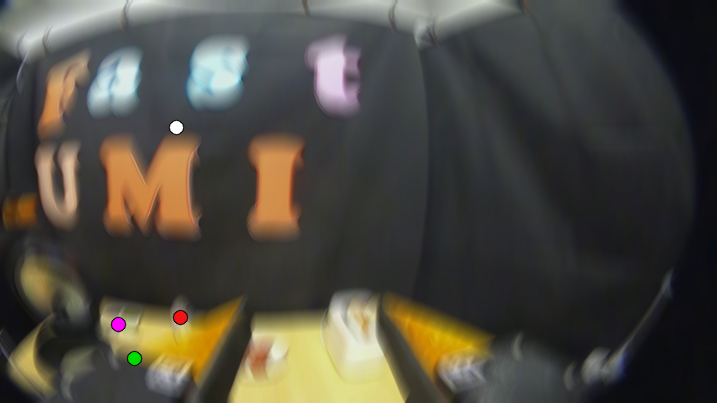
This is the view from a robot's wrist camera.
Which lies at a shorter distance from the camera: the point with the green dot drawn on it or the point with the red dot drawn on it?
I'd say the point with the green dot drawn on it.
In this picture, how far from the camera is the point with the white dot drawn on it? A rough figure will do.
About 62 centimetres.
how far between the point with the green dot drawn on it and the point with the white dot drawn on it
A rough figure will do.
The distance is about 81 centimetres.
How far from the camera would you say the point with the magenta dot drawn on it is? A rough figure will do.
Looks like 49 centimetres.
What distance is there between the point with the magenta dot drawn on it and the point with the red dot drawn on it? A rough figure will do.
Looks like 37 centimetres.
